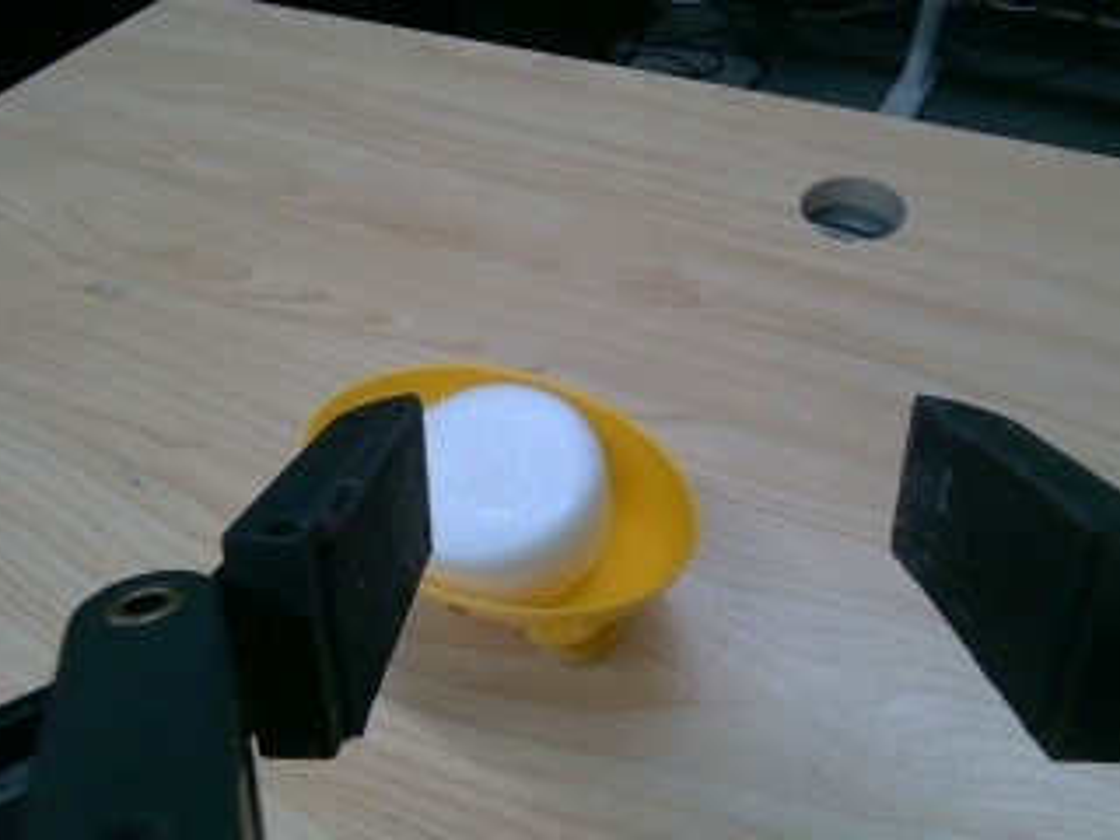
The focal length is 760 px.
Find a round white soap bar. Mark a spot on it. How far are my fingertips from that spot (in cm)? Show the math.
Where the fingertips would meet: at (660, 464), depth ~ 11.2 cm
Round white soap bar: at (516, 463), depth ~ 21.6 cm
Ahead = object depth - fingertip depth = 21.6 - 11.2 = 10.4 cm
Right of the fingertips ~ -3.3 cm
Down from the fingertips ~ 0.6 cm
Total distance = sqrt(ahead**2 + right**2 + down**2) = sqrt(10.4**2 + (-3.3)**2 + 0.6**2) = 10.9 cm
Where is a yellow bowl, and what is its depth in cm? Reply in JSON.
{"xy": [572, 624], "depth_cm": 20.2}
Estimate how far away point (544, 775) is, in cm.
22.4
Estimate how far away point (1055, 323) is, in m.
0.32
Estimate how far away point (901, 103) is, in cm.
146.1
